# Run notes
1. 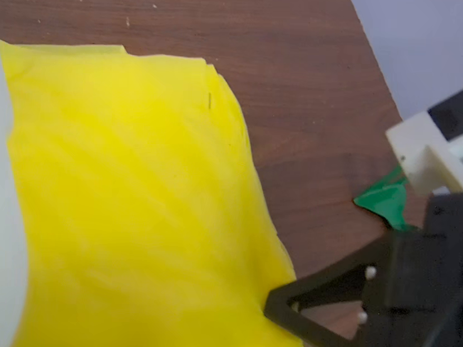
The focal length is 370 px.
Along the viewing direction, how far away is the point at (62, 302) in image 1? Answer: roughly 0.154 m
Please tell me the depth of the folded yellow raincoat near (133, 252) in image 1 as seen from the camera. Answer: roughly 0.184 m
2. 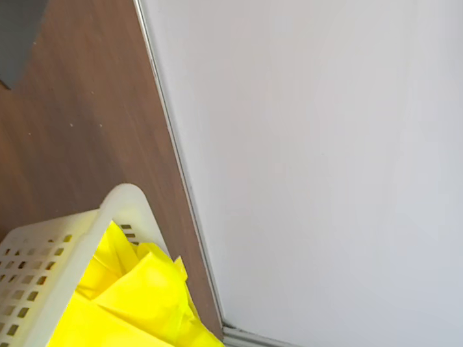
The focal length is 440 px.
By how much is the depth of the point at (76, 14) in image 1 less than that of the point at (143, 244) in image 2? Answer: 0.104 m
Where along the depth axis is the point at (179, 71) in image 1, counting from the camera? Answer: roughly 0.253 m
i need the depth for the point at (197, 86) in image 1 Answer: roughly 0.257 m
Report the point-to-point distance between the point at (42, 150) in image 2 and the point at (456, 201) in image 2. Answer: roughly 0.505 m
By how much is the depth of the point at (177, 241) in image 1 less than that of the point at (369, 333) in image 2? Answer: 0.664 m
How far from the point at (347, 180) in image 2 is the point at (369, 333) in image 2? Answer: roughly 0.367 m
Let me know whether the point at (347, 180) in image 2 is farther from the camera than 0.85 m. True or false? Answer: false
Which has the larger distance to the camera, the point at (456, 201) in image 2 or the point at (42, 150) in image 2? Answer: the point at (456, 201) in image 2
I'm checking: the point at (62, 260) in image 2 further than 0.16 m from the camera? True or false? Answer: true
